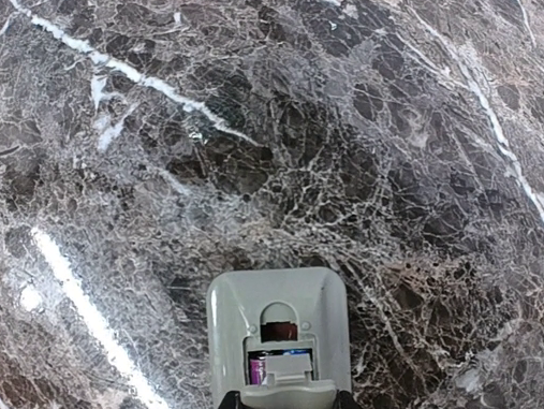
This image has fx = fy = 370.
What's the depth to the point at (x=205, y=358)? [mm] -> 133 millimetres
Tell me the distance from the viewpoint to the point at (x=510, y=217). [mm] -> 147 millimetres
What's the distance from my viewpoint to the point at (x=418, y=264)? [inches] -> 5.6 inches
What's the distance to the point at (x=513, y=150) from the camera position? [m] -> 0.156 metres
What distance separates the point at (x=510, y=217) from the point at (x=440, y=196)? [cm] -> 3.9 centimetres
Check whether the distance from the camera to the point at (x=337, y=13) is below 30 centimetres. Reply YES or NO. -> YES
